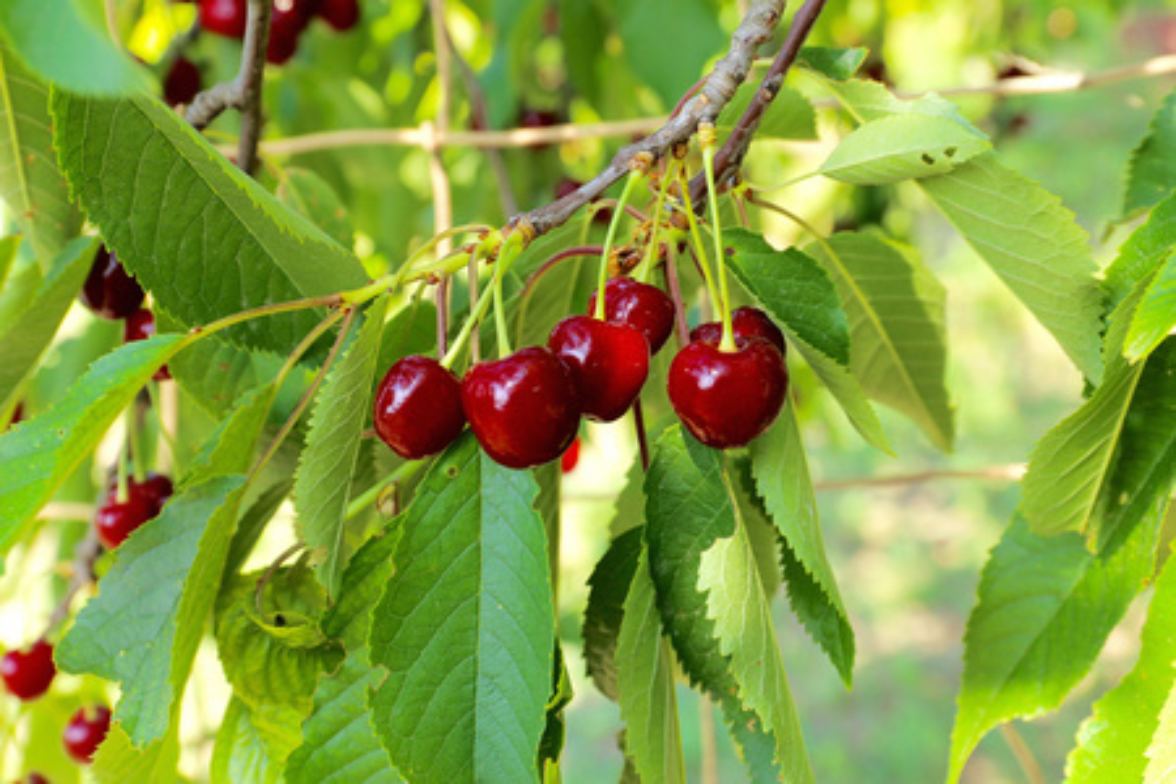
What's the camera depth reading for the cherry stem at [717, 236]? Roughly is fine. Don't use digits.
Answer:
thirteen inches
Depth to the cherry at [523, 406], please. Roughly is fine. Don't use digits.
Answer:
twelve inches
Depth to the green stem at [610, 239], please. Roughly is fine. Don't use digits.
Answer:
thirteen inches
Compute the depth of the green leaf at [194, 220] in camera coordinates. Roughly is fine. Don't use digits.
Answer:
fourteen inches
